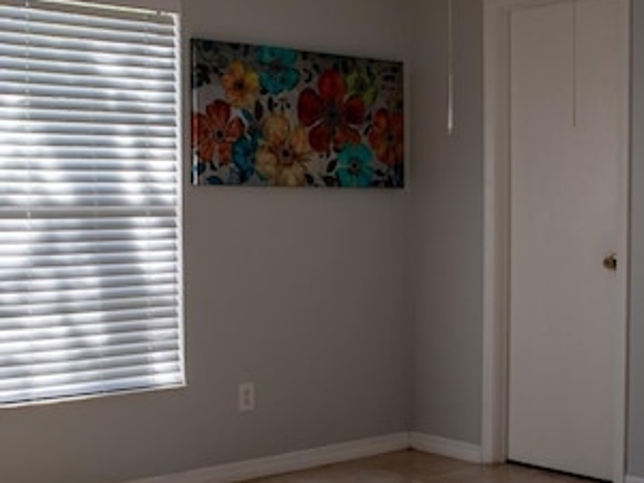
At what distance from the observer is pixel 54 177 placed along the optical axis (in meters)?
3.88

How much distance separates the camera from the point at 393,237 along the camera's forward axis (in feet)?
16.7

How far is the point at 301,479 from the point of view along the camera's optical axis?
4501 mm

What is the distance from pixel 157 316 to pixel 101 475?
666 millimetres

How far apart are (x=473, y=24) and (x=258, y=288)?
1.56 metres

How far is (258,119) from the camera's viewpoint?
4466 mm

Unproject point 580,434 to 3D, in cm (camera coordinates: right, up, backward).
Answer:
(110, -83, -458)

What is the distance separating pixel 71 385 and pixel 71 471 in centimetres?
33

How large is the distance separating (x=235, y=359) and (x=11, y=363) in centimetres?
102

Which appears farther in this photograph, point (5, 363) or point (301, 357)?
point (301, 357)

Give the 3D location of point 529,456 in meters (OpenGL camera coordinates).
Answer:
(0.92, -0.96, -4.78)

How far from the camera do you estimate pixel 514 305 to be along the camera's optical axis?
4822 millimetres

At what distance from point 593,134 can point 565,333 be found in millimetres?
857

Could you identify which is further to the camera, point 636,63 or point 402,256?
point 402,256

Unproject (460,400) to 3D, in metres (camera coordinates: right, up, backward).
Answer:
(0.64, -0.74, -4.96)

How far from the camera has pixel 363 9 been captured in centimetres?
496

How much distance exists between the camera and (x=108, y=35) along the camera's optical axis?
4030 mm

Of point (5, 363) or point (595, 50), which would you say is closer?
point (5, 363)

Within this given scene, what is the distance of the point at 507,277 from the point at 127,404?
1.83m

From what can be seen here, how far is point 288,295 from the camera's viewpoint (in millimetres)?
4642

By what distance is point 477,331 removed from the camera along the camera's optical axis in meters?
4.87
